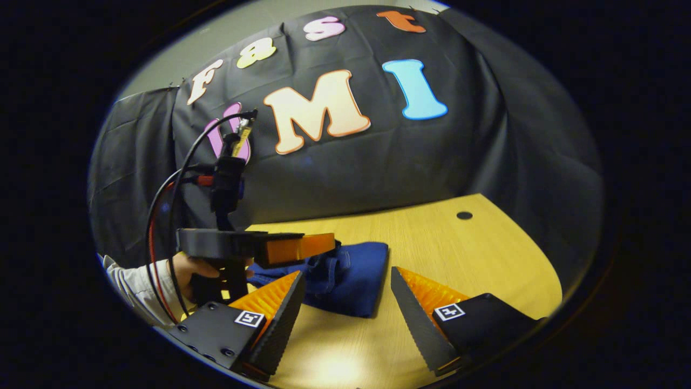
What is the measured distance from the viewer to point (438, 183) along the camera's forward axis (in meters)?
0.57

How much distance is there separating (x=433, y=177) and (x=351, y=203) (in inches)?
13.12

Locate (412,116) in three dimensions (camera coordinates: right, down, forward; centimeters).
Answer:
(22.0, -31.1, 49.1)

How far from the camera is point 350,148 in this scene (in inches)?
22.59

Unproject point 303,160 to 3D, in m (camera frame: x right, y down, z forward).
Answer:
(-0.159, -0.160, 0.614)

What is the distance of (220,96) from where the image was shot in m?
0.54

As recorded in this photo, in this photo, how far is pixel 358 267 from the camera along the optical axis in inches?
14.48

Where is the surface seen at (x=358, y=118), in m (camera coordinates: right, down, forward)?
(0.040, -0.311, 0.529)

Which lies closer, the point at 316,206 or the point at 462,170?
the point at 462,170

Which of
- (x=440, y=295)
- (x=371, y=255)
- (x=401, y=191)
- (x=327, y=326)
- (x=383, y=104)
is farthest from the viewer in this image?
(x=401, y=191)

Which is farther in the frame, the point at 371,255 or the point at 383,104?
the point at 383,104

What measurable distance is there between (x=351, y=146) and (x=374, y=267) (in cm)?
43.7

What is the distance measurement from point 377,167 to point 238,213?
2.408 ft

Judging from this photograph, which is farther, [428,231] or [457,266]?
[428,231]

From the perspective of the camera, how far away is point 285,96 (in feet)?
1.74

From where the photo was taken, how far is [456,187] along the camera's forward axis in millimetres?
561

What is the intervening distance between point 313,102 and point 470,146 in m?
0.60

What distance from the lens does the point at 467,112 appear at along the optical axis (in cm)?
43.1

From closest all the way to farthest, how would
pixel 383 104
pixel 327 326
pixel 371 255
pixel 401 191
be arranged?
pixel 327 326, pixel 371 255, pixel 383 104, pixel 401 191

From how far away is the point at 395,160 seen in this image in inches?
22.20

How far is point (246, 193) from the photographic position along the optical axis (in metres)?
0.72

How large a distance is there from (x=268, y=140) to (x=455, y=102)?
28.55 inches

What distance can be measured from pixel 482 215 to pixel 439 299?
49.3cm
